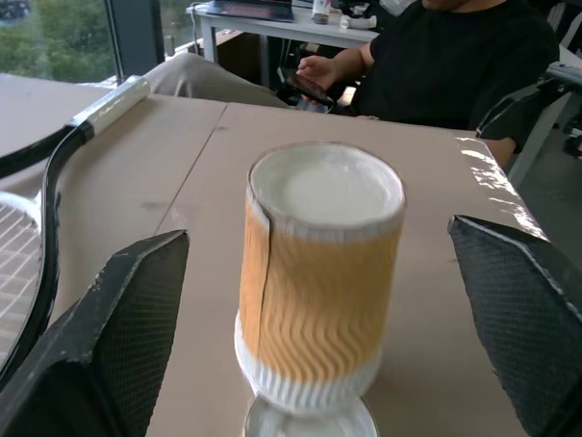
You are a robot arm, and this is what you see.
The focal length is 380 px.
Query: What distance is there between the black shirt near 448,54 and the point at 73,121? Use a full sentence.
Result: The point at 73,121 lies at a distance from the black shirt near 448,54 of about 77.2 cm.
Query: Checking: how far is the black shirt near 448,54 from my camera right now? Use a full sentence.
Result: The camera is separated from the black shirt near 448,54 by 83.8 cm.
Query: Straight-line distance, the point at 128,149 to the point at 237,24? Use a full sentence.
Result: Between the point at 128,149 and the point at 237,24, the distance is 102.0 cm.
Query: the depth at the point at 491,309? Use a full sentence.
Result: From where the picture was taken, the point at 491,309 is about 8.3 cm away.
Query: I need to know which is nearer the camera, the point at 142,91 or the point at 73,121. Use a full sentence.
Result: Looking at the point at 142,91 and the point at 73,121, what sits nearer the lens is the point at 73,121.
